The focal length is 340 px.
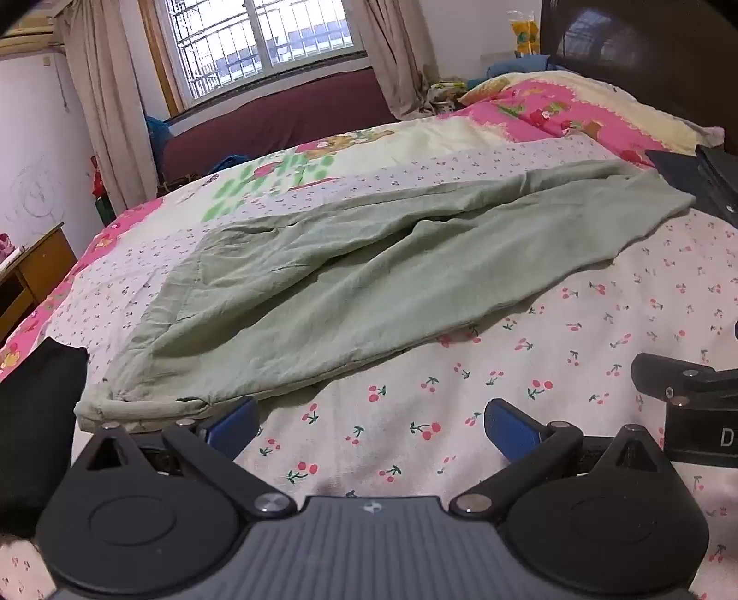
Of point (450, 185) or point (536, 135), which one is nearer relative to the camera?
point (450, 185)

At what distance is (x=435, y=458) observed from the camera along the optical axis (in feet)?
0.599

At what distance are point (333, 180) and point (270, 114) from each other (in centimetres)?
166.8

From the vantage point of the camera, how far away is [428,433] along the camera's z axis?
195 millimetres

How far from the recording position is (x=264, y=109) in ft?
5.979

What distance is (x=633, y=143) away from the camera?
0.462m

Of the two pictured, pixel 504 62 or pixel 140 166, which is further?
pixel 140 166

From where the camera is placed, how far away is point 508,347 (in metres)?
0.230

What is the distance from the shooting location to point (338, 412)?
0.690 ft

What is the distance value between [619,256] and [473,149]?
45.8 centimetres

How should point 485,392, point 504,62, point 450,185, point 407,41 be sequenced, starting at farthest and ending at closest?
point 407,41, point 504,62, point 450,185, point 485,392

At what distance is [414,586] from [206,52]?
9.405 feet

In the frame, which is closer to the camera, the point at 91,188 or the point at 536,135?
the point at 536,135

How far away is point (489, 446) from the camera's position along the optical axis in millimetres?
173

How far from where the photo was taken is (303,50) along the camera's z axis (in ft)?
5.993

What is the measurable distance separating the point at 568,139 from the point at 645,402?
0.663 meters

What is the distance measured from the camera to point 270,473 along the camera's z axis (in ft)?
0.609

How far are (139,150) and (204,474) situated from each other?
2.558 m

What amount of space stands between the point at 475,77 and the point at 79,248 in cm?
293.0

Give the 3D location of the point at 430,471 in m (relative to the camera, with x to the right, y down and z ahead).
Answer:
(0.033, 0.085, 0.176)

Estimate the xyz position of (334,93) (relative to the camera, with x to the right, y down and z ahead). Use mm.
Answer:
(-228, -1401, 1799)

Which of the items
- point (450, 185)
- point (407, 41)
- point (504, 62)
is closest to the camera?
point (450, 185)

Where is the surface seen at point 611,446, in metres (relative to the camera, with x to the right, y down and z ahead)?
(0.067, 0.035, 0.073)
